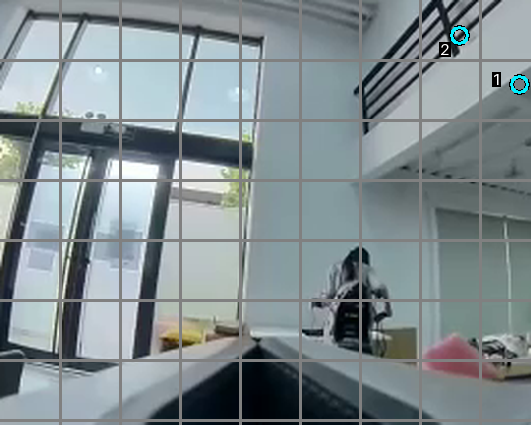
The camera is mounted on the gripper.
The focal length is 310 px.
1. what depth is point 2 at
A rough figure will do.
Point 2 sits about 2.0 m away.
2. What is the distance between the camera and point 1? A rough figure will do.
Somewhere near 1.5 m.
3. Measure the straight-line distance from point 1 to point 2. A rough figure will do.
Close to 0.8 m.
